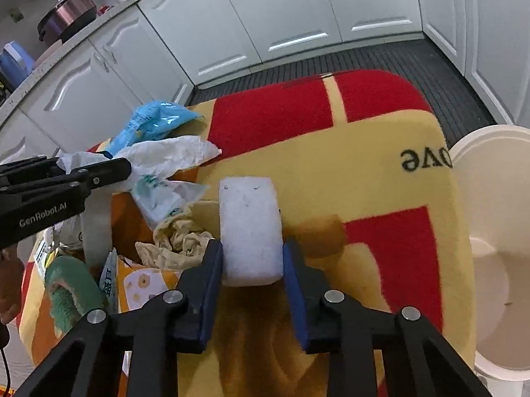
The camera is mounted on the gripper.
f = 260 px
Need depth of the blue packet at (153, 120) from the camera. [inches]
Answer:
10.5 in
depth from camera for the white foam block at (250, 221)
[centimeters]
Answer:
12.3 cm
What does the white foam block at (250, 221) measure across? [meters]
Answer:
0.029 m
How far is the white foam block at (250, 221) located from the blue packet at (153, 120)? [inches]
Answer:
7.9 in
